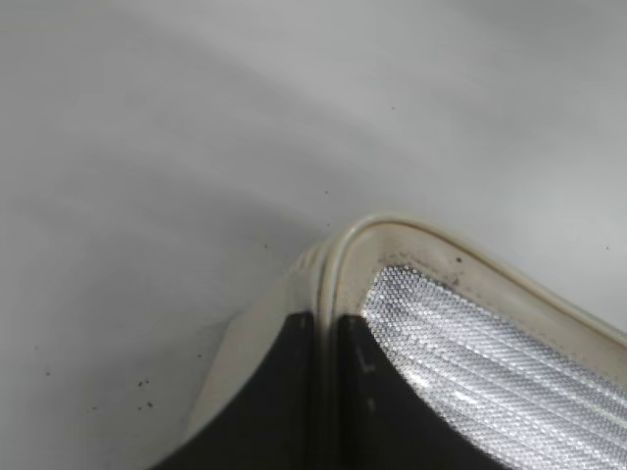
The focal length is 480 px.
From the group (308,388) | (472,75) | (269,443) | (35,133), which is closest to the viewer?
(269,443)

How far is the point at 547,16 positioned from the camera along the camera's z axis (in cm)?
38.5

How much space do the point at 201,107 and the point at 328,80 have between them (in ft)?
0.28

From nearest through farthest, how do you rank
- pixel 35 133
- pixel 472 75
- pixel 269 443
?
pixel 269 443 < pixel 35 133 < pixel 472 75

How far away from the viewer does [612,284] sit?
0.32m

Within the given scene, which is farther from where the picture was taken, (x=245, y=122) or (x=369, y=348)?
(x=245, y=122)

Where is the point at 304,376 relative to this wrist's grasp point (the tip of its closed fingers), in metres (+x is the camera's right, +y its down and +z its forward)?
(-0.004, -0.006, -0.030)

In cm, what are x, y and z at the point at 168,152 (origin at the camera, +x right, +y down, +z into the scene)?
(-8.4, -3.9, 27.9)

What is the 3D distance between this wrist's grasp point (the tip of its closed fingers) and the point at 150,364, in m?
0.15

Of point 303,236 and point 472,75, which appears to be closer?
point 303,236

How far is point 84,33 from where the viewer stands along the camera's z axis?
28.9 centimetres

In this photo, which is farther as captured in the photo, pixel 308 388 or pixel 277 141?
pixel 277 141

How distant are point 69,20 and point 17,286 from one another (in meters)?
0.16

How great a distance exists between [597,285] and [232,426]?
31.1cm

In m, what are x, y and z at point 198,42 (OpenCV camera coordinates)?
(-0.073, -0.112, 0.307)

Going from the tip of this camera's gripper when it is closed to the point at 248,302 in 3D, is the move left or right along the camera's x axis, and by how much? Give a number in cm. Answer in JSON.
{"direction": "left", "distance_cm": 3.8}

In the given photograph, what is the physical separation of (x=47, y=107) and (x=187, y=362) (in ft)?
0.53

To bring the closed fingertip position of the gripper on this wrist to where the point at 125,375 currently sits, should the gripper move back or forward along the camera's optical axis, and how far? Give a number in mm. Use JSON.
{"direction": "forward", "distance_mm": 115}

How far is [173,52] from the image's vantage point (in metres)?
0.30

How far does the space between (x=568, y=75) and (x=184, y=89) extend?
0.932 feet

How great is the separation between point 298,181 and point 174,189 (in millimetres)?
72

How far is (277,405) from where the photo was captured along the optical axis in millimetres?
78

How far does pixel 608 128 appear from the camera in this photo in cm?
36.1

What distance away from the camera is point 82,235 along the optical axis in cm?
25.2

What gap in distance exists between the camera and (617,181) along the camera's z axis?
0.35 meters

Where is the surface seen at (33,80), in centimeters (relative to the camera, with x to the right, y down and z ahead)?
(-15.7, -7.8, 27.3)

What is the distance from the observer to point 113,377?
23.4 centimetres
